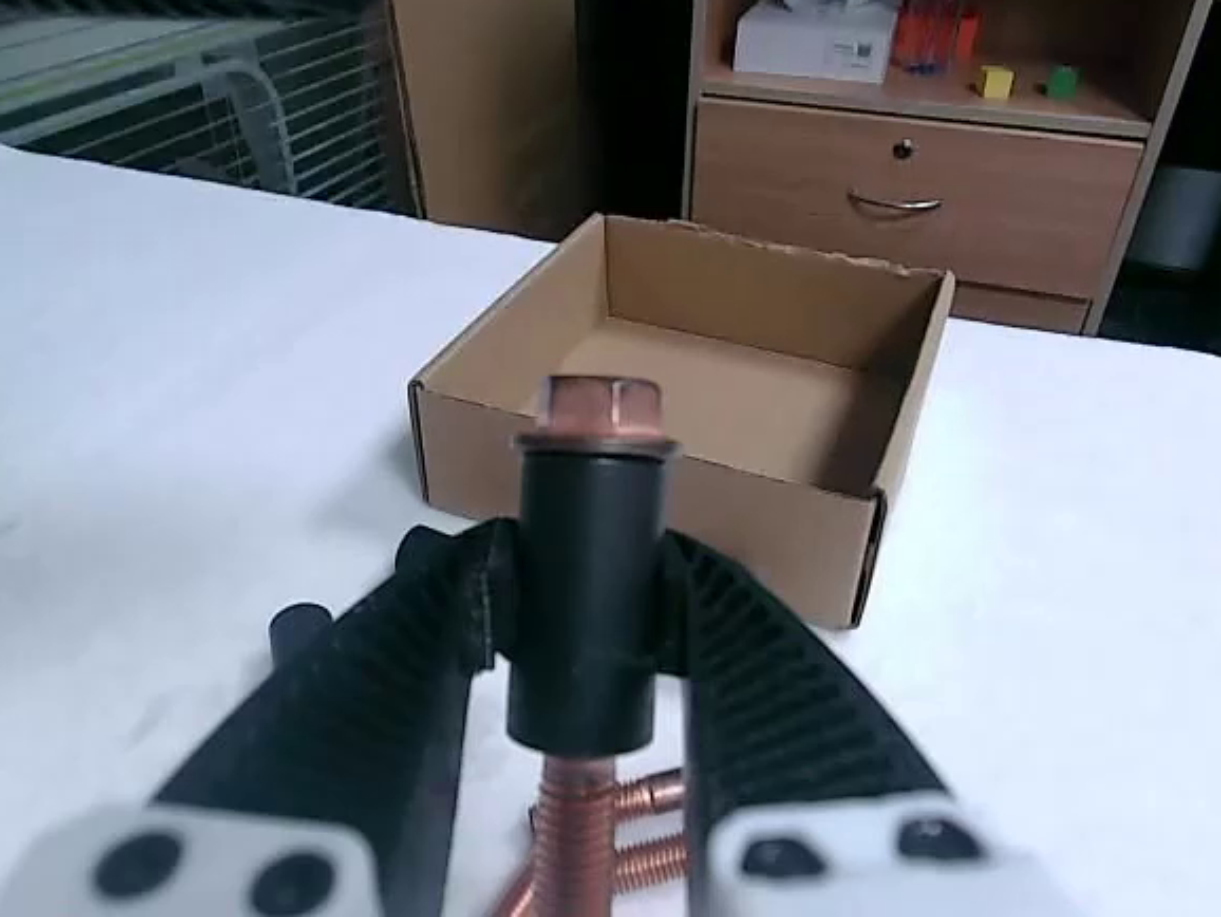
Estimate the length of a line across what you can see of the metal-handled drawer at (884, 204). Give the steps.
Actual span: about 50.8 cm
Edge pixels: (693, 184), (1117, 229)
Apparent span = sqrt((1117 - 693)^2 + (229 - 184)^2) = 426 px
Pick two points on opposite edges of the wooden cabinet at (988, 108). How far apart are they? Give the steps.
Actual span: about 53.2 cm
Edge pixels: (692, 92), (1168, 118)
Apparent span = sqrt((1168 - 692)^2 + (118 - 92)^2) = 477 px
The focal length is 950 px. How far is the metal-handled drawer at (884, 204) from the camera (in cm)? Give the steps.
Distance from the camera = focal length * actual span / apparent span = 950 * 50.8 / 426 = 113.3 cm
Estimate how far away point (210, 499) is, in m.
0.332
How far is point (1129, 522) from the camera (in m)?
0.330
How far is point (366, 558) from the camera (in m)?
0.308
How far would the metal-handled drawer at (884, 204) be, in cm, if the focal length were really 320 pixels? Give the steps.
Distance from the camera = focal length * actual span / apparent span = 320 * 50.8 / 426 = 38.2 cm
